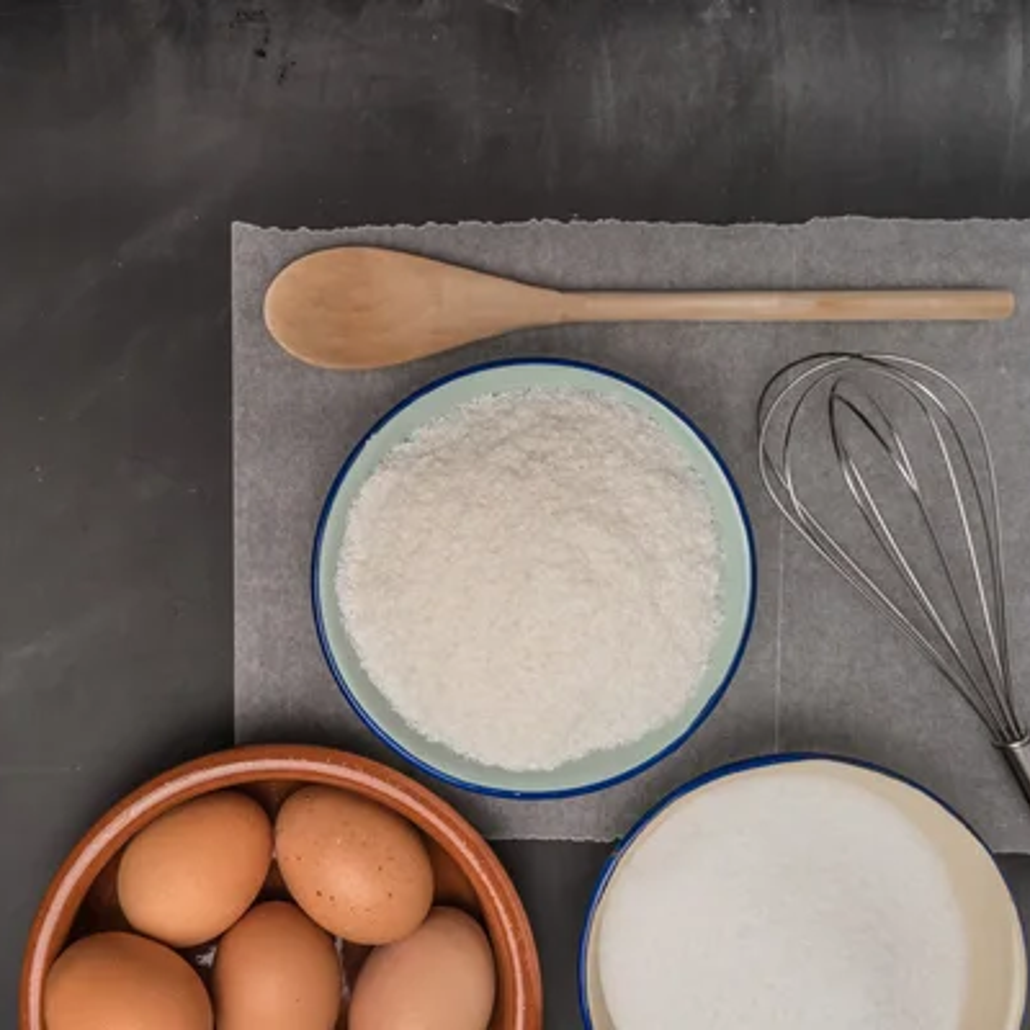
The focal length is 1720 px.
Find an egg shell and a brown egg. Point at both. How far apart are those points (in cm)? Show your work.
Egg shell: at (196, 869), depth ~ 56.3 cm
Brown egg: at (354, 866), depth ~ 55.9 cm
Difference across the image ~ 5.1 cm
Depth difference = 56.3 - 55.9 = 0.4 cm
Straight-line distance = sqrt(difference across the image**2 + depth difference**2) = sqrt(5.1**2 + 0.4**2) = 5.1 cm
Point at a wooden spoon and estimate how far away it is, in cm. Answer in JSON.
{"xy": [490, 305], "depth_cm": 60.4}
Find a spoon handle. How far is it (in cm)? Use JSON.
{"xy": [796, 307], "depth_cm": 60.1}
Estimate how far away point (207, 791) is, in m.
0.588
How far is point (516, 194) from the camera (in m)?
0.629
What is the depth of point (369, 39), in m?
0.633
